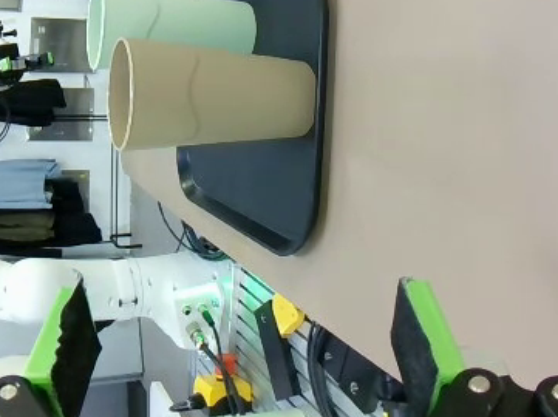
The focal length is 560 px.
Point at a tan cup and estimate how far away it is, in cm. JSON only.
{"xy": [212, 102], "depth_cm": 40.8}
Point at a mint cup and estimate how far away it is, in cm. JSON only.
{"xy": [175, 20], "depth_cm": 51.0}
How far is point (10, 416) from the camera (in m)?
0.086
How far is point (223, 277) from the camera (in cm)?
96.6
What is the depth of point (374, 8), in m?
0.386
